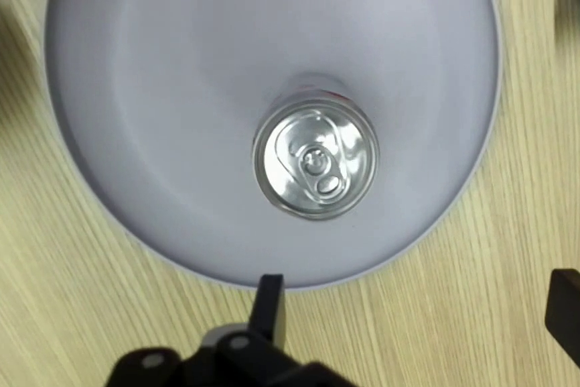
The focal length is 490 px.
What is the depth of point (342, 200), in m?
0.21
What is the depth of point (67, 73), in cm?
28.6
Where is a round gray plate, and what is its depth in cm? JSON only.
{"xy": [169, 69], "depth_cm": 29.3}
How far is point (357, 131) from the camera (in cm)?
20.5
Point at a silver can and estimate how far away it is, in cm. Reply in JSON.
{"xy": [315, 149], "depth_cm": 20.6}
